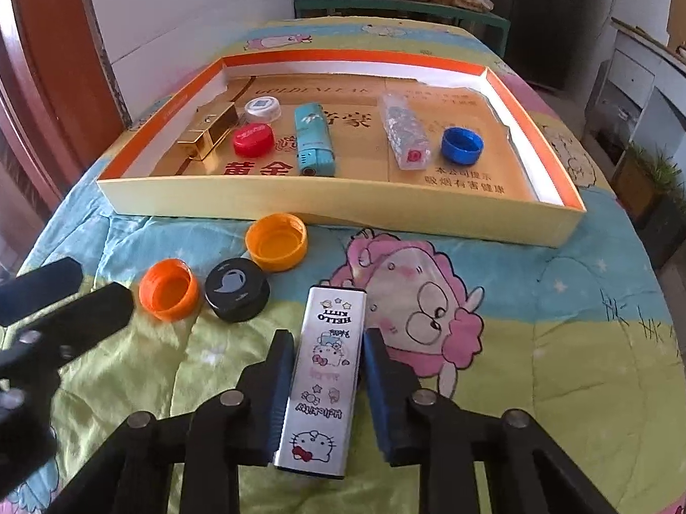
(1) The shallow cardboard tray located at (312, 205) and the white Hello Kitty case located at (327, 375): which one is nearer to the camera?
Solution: the white Hello Kitty case
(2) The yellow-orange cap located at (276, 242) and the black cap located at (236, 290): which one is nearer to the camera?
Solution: the black cap
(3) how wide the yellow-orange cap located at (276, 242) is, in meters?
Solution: 0.031 m
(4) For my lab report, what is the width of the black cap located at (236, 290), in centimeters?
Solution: 2.9 cm
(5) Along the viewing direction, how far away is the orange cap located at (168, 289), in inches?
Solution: 5.6 in
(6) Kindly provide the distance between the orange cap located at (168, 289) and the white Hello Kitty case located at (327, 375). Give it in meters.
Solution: 0.090 m
